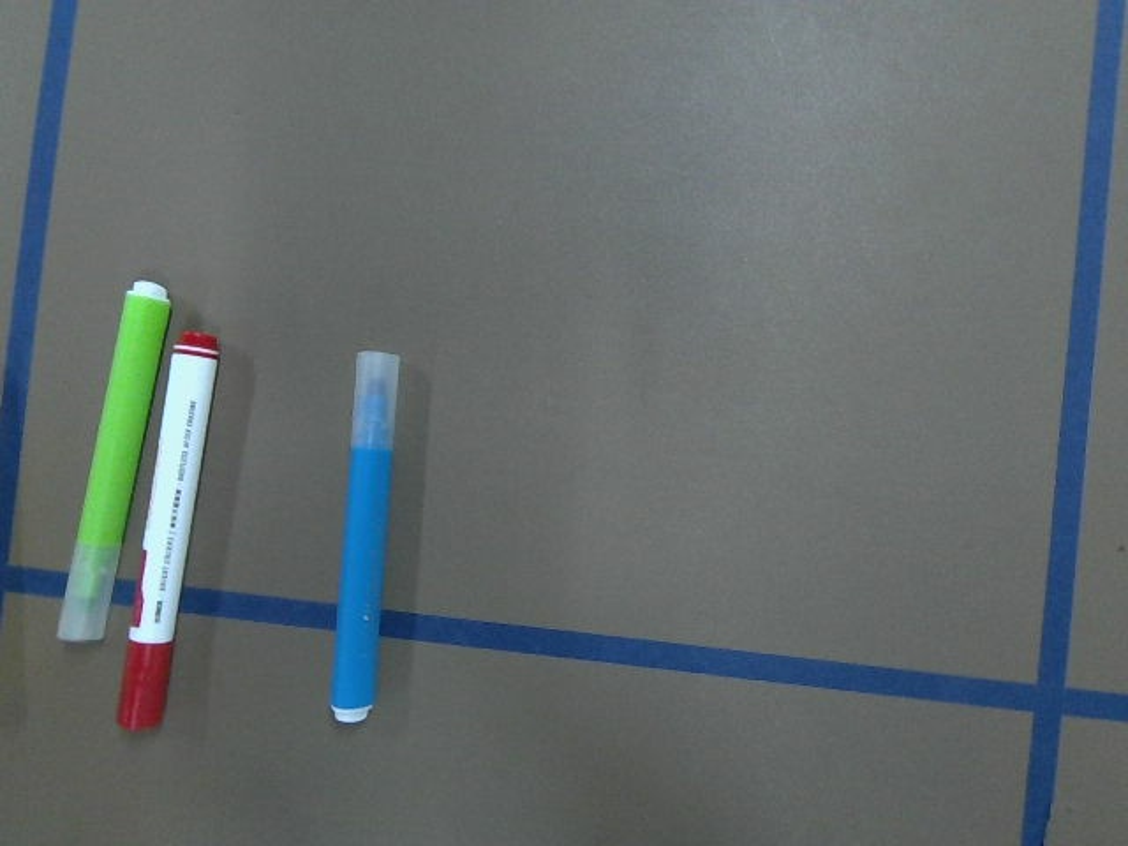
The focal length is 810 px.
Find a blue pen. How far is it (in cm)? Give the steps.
Position in the image: (378, 369)
Endpoints: (352, 722), (377, 353)
Size in the image = √((377 − 352)² + (722 − 353)²) = 370 px
Actual size ≈ 13.3 cm
Distance = focal length × actual size / size in the image = 810 × 13.3 / 370 = 29.1 cm
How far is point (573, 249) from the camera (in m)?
0.308
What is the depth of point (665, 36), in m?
0.310
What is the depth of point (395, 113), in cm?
31.2
